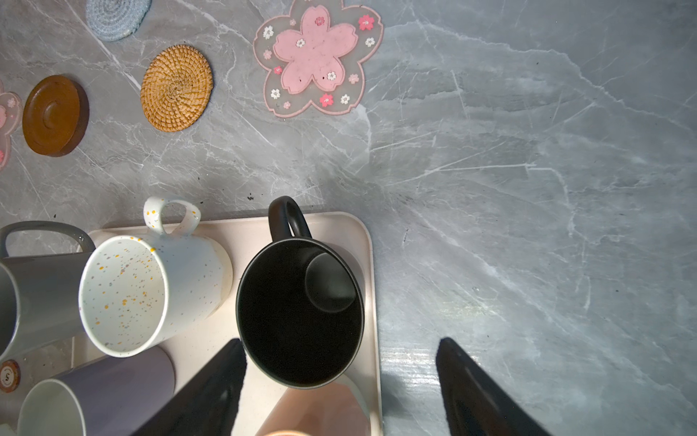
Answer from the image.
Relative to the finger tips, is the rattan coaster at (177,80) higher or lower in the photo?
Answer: In the photo, the rattan coaster at (177,80) appears higher than the finger tips.
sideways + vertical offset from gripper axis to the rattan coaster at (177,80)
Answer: Translate 204 mm left and 86 mm up.
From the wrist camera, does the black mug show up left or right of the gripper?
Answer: I'm going with left.
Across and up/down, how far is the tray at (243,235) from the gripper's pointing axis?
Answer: The gripper should go 107 mm left and 62 mm down.
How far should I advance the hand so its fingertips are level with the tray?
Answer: Still 178 mm.
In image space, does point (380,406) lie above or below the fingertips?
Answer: In the frame, point (380,406) is below the fingertips.
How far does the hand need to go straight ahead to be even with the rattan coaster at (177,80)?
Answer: 292 mm forward.
